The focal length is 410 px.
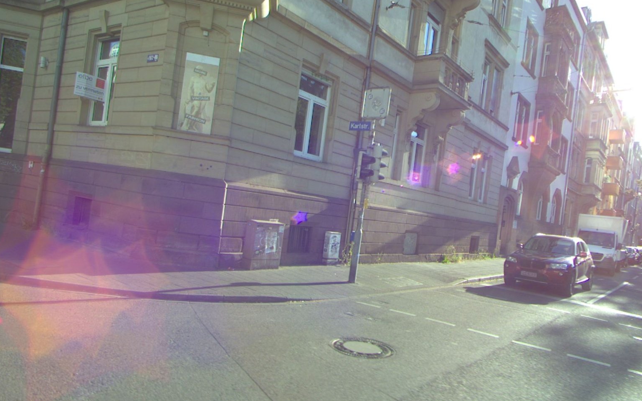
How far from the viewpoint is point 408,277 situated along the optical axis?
1081 cm

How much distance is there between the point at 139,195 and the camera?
8.42 m

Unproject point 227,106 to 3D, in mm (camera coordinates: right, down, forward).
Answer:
(-1855, -1796, 8415)

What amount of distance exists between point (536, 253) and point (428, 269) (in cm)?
322

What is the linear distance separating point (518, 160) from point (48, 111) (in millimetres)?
20767

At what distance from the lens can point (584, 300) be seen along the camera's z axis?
423 inches

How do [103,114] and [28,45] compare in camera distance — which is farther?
[28,45]

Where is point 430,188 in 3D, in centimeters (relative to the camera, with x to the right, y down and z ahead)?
(392, -43, 1460)

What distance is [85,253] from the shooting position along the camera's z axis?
796cm

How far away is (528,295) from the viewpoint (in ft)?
34.3

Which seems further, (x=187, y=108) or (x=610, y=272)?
(x=610, y=272)

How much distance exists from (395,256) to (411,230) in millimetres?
1264

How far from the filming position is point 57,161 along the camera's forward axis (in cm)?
1030

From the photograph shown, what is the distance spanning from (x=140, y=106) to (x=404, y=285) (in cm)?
687

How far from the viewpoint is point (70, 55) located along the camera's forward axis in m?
10.6

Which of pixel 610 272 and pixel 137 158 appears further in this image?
pixel 610 272

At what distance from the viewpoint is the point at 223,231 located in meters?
8.53

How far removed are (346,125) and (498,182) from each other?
12.1 m

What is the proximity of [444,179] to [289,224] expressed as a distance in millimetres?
7929

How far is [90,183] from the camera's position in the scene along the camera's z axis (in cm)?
941

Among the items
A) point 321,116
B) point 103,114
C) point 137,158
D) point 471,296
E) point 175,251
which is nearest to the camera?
point 175,251

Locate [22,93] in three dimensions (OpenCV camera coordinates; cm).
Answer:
(-774, -267, 1126)

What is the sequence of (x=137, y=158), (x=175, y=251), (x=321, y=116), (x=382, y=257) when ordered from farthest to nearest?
(x=382, y=257) > (x=321, y=116) > (x=137, y=158) > (x=175, y=251)
